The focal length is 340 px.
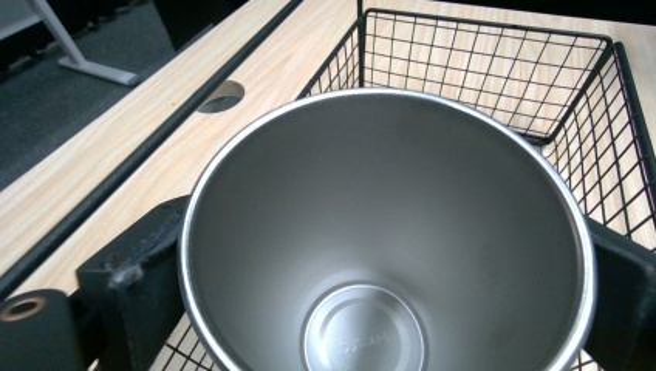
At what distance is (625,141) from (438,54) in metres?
0.17

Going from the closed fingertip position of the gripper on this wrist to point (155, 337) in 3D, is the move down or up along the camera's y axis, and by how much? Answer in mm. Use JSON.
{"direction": "down", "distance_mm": 22}

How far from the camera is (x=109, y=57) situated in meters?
1.69

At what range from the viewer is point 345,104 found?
0.293 ft

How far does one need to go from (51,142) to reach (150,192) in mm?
1422

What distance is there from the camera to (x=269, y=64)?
1.089ft

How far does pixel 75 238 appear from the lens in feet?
0.70

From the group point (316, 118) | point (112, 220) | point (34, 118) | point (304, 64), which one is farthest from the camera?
point (34, 118)

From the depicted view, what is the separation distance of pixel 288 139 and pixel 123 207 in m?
0.19

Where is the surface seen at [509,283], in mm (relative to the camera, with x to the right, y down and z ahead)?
(43, 23, 79)

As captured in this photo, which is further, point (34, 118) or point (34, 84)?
point (34, 84)

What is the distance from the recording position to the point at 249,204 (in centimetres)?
9.0

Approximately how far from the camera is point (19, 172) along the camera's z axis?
1194 millimetres

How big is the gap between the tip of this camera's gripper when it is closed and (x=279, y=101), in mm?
203

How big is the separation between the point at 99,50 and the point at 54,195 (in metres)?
1.95

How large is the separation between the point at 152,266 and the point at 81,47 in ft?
7.48

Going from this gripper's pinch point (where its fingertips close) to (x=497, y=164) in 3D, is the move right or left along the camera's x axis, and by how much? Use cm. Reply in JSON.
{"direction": "right", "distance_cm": 3.1}

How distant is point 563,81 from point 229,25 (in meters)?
0.35

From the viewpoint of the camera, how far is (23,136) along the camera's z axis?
4.351 ft

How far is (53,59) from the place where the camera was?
1.72 m

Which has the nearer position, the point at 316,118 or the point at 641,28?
the point at 316,118

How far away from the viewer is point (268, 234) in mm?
101

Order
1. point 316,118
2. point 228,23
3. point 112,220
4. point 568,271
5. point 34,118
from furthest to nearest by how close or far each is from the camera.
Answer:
point 34,118, point 228,23, point 112,220, point 316,118, point 568,271

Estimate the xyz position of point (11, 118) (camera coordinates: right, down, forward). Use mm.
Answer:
(-1343, -287, 1416)

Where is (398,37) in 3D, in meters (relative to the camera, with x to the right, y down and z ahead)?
(0.073, -0.155, 0.350)

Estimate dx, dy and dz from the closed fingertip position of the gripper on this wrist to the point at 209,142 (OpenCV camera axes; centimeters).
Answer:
(-10.3, -4.1, 15.1)

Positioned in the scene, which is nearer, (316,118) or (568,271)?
(568,271)
